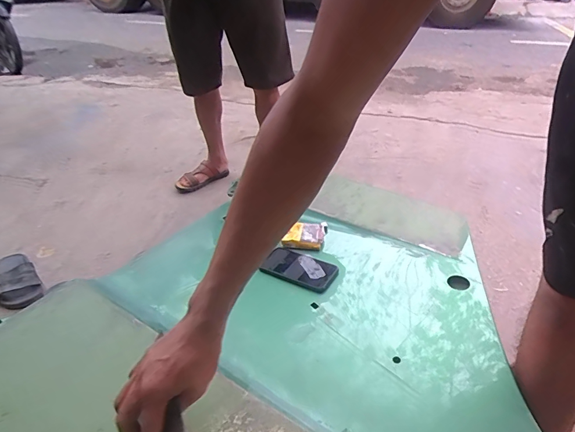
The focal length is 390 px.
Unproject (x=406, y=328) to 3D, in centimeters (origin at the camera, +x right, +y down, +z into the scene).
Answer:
(19.4, 18.3, 61.4)

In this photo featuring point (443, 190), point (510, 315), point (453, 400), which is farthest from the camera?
point (443, 190)

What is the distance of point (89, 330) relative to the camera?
25.12 inches

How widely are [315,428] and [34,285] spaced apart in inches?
37.11

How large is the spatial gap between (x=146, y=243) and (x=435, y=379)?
3.419 ft

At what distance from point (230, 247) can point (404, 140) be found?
5.940 ft

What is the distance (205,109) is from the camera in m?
1.518

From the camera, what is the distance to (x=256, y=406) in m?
0.515

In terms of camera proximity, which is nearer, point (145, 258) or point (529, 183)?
point (145, 258)

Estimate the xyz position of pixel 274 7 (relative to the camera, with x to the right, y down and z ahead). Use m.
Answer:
(-0.042, -0.701, 1.311)

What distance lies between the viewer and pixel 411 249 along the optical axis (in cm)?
76.6

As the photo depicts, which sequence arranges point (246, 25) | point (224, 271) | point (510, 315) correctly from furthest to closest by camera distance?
point (246, 25), point (510, 315), point (224, 271)

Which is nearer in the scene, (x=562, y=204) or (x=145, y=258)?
(x=562, y=204)

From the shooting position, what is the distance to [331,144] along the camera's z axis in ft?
1.226

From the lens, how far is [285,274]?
733 millimetres

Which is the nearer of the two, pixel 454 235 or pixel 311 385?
pixel 311 385

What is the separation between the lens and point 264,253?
0.417 meters

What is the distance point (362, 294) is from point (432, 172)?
1163 mm

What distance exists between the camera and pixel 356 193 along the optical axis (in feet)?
3.193

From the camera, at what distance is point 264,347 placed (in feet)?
1.966

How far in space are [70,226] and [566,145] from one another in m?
1.430

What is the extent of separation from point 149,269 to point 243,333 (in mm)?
268

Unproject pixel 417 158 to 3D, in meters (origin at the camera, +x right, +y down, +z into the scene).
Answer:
(0.631, -0.280, 1.831)
